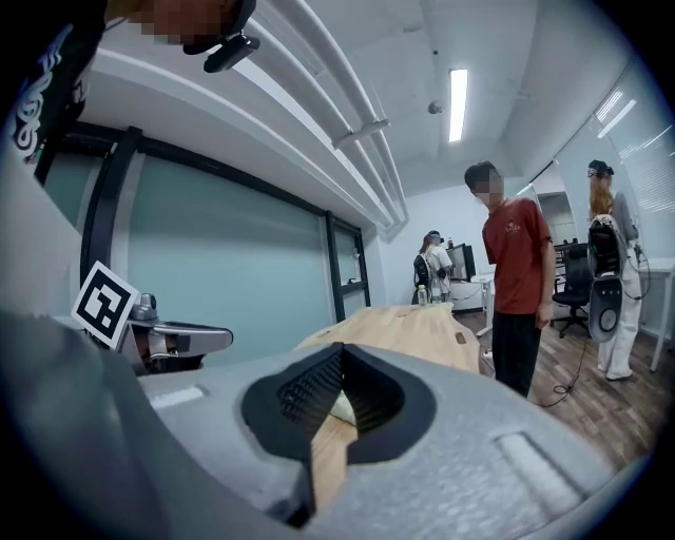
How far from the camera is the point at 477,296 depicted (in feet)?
8.274

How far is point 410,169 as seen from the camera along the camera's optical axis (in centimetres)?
305.1

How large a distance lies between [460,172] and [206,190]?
4.039 meters

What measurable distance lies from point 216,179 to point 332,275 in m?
1.296

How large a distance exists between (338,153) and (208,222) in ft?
3.706

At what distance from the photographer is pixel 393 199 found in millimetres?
3115

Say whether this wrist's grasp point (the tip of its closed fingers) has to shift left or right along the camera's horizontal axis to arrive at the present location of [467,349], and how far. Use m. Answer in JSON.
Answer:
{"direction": "right", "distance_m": 0.451}

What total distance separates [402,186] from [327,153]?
8.664ft

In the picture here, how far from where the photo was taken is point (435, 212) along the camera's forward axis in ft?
9.375

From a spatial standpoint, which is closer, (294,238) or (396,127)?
(294,238)

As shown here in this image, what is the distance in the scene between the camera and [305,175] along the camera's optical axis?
3.397ft

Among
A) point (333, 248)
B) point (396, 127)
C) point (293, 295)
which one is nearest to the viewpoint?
point (293, 295)

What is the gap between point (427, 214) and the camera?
9.600ft

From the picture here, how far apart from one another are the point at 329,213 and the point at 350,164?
22.10 inches

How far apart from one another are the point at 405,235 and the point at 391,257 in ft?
1.778

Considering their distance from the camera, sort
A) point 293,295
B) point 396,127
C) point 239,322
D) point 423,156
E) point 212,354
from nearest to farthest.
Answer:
point 212,354 → point 239,322 → point 293,295 → point 396,127 → point 423,156

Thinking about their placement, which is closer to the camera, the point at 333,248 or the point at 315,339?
the point at 315,339

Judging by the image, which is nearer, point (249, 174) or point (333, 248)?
point (249, 174)

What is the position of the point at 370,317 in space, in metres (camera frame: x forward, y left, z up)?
(1.080, -0.211, -0.364)

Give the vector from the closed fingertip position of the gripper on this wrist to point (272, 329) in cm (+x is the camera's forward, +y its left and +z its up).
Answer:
(90.9, 46.4, -38.7)

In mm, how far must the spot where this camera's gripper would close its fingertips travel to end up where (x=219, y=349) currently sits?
164

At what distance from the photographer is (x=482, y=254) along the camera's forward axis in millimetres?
2413

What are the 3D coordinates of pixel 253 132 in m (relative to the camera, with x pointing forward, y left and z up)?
(0.617, 0.447, 0.688)

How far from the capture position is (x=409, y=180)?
3079 mm

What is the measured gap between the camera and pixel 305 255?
1.432 metres

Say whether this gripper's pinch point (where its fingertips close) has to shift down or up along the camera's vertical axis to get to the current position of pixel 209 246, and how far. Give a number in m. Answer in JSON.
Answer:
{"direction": "up", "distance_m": 0.161}

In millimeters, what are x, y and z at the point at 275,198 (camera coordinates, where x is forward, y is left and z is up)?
(1189, 526, 547)
